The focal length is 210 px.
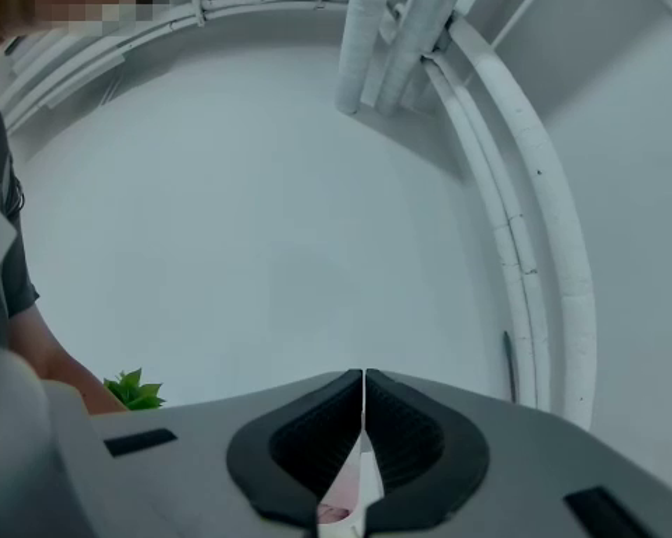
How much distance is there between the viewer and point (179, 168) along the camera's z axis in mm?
793

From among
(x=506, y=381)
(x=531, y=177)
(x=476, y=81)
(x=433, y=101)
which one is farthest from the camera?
(x=433, y=101)

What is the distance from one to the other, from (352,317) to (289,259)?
0.312m

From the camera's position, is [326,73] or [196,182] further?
[326,73]

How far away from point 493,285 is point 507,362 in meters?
0.395

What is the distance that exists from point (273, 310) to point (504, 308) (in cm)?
99.3

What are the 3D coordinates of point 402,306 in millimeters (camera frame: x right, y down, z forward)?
(255, 146, 787)

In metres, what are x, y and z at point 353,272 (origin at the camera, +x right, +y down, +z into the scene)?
(0.065, 0.013, 0.790)

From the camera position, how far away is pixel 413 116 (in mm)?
920

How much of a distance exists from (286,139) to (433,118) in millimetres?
794

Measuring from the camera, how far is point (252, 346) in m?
0.730

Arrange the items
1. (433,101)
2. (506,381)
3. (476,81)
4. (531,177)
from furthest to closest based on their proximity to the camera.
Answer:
(433,101) > (506,381) > (476,81) > (531,177)

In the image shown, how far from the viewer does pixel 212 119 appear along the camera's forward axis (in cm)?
83.6

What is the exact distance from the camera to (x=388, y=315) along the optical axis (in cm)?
77.8

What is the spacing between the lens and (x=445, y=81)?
56.1cm

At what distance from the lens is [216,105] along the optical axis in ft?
2.784

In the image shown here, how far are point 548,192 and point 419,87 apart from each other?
0.859 meters

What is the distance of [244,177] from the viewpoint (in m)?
0.808

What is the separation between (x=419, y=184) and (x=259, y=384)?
1045 mm

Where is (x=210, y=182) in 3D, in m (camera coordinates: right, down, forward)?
(-0.527, -0.350, 0.795)

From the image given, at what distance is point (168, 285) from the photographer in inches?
28.87

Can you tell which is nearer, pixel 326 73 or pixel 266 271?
pixel 266 271

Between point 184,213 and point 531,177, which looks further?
point 184,213
